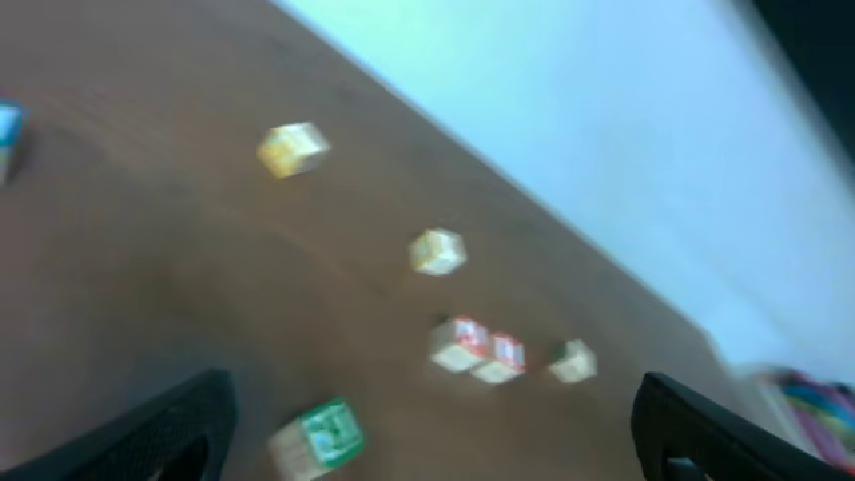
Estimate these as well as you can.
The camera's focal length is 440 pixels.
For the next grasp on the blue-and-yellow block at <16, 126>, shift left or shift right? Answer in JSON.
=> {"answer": "left"}
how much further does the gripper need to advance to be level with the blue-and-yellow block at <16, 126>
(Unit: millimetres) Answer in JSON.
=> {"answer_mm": 133}
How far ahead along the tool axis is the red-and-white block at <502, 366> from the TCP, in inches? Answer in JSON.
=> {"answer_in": 8.3}
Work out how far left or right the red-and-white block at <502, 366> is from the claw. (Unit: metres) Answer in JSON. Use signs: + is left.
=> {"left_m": -0.061}
